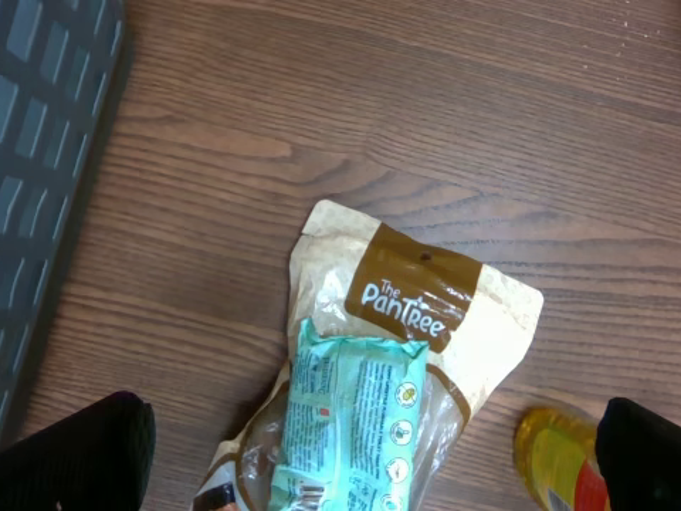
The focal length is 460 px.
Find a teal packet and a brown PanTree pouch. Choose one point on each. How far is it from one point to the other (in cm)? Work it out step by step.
Teal packet: at (355, 416), depth: about 23.8 cm
Brown PanTree pouch: at (400, 284), depth: about 26.9 cm
Gap across the image: about 7.1 cm
Depth gap = 26.9 - 23.8 = 3.1 cm
Straight-line distance = sqrt(gap across the image^2 + depth gap^2) = sqrt(7.1^2 + 3.1^2) = 7.7 cm
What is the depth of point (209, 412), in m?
0.294
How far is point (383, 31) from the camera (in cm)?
31.8
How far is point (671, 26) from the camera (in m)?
0.331
